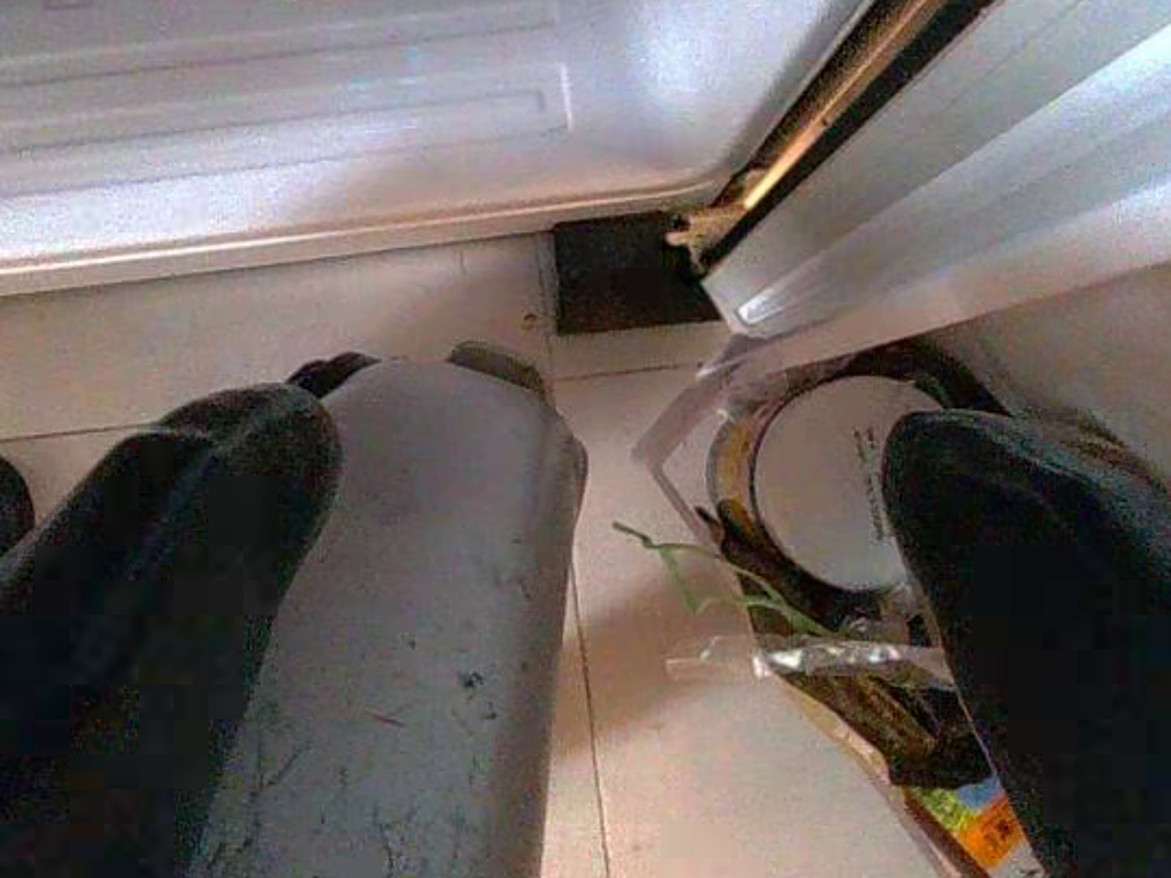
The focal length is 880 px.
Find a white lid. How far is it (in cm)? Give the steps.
Position in the image: (820, 459)
Opposite edges: (817, 576), (859, 376)
Size in the image = sqrt((859 - 817)^2 + (576 - 376)^2) = 204 px
Real size: about 7.6 cm
Distance = focal length * real size / size in the image = 880 * 7.6 / 204 = 32.8 cm
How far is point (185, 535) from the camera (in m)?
0.07
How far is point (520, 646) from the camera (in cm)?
11.9
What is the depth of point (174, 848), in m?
0.07
